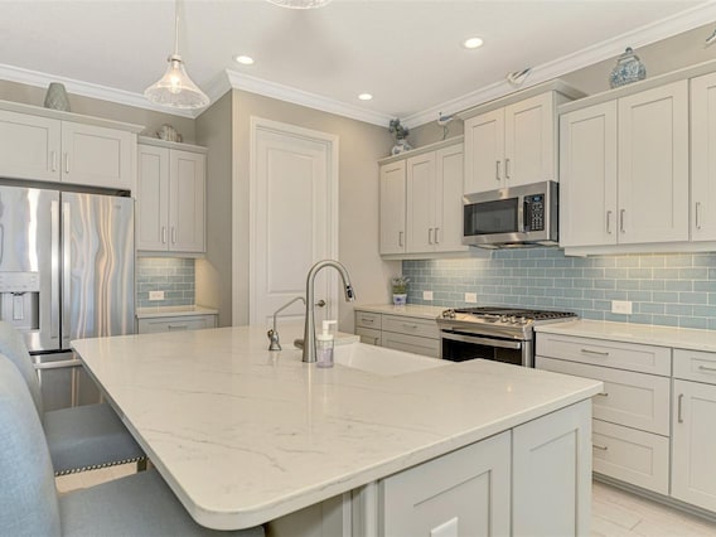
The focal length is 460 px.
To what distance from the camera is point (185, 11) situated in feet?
8.87

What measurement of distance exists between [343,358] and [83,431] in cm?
108

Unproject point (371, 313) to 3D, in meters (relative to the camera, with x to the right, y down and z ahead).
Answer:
(0.12, 0.41, 4.24)

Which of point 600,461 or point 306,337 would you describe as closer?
point 306,337

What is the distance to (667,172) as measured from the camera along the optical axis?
2.56 m

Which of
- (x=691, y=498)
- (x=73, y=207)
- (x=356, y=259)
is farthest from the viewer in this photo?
(x=356, y=259)

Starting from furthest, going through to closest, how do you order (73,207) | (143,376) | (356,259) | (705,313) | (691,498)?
(356,259), (73,207), (705,313), (691,498), (143,376)

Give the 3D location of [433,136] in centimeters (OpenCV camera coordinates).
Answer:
(73, -128, 443)

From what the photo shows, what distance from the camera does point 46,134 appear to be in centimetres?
321

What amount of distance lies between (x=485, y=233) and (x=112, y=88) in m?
3.27

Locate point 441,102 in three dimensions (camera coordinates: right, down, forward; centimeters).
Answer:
(77, -152, 419)

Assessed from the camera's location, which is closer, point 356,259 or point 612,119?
point 612,119

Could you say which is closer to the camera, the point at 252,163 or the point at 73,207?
the point at 73,207

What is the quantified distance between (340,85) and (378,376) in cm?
298

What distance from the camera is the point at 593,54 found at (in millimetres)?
3136

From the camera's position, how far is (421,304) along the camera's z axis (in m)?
4.57

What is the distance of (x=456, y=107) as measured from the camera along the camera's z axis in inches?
162

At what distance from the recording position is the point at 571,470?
1320 millimetres

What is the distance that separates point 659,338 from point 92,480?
3354 mm

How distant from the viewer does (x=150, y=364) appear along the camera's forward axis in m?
1.70

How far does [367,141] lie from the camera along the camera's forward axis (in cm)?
452

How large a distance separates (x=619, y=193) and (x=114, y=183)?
3496mm

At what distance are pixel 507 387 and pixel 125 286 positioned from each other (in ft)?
9.65
